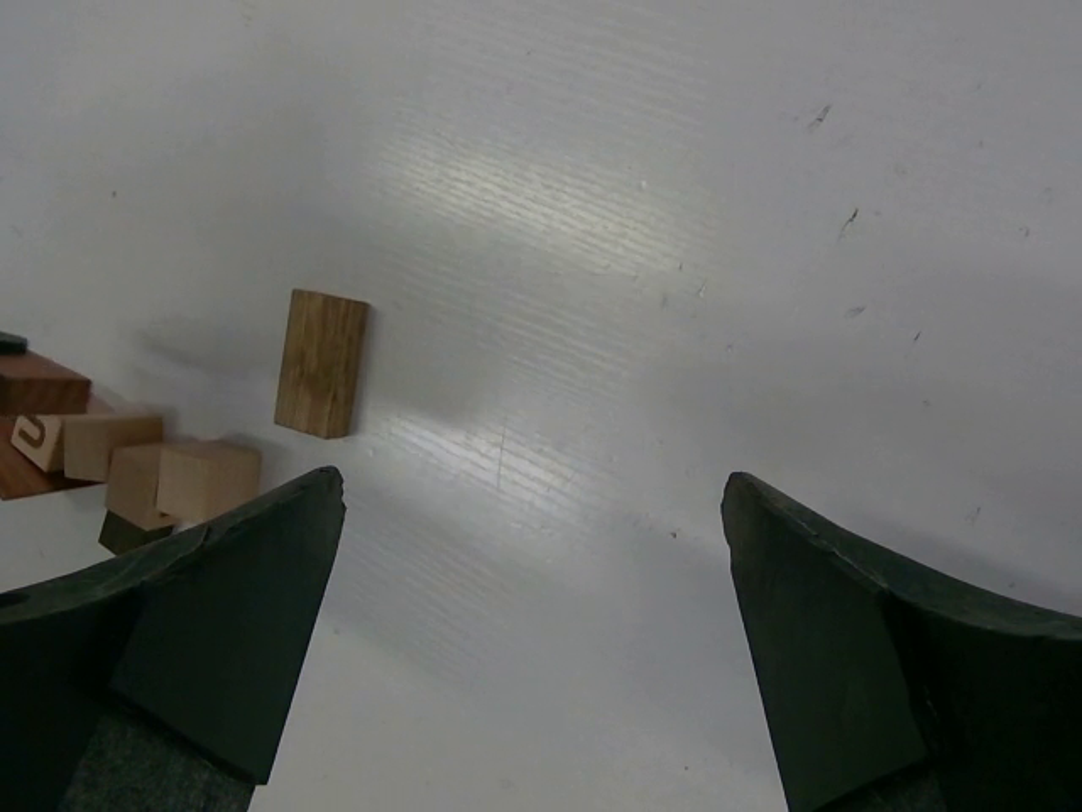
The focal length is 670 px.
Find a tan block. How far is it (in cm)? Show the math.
Position in the image: (137, 464)
Edge pixels: (128, 446), (144, 528)
Size in the image = √((144 − 128)² + (528 − 446)²) = 84 px
Real size ≈ 3.8 cm
Depth = focal length × real size / size in the image = 670 × 3.8 / 84 = 30.3 cm
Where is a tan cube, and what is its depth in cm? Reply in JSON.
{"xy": [39, 435], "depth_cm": 31.7}
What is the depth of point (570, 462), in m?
0.254
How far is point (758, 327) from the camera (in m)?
0.227
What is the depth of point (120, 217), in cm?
33.0
